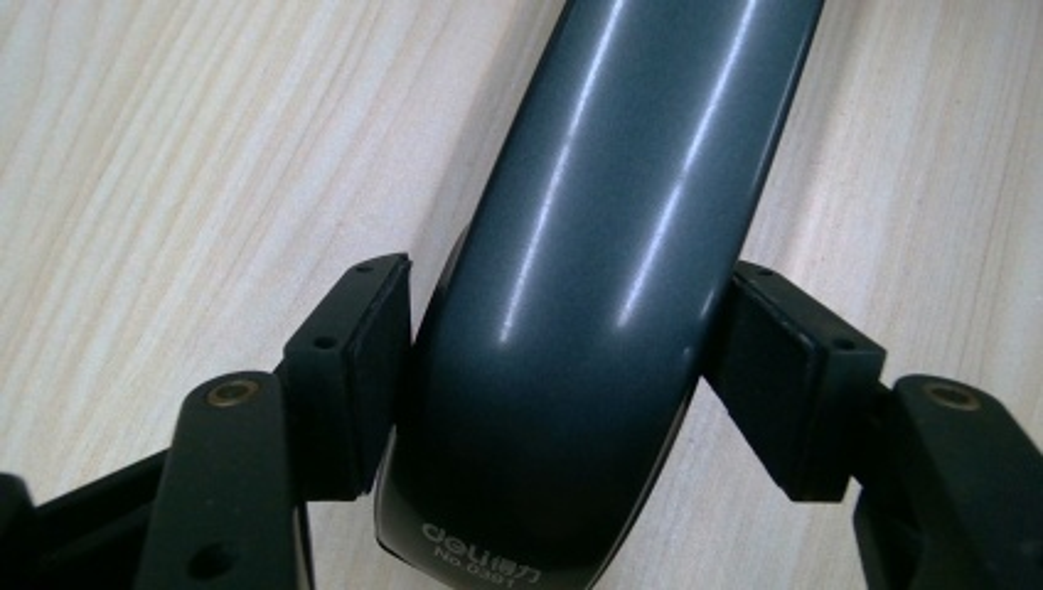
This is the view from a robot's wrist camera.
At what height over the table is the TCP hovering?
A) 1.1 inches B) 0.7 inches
A)
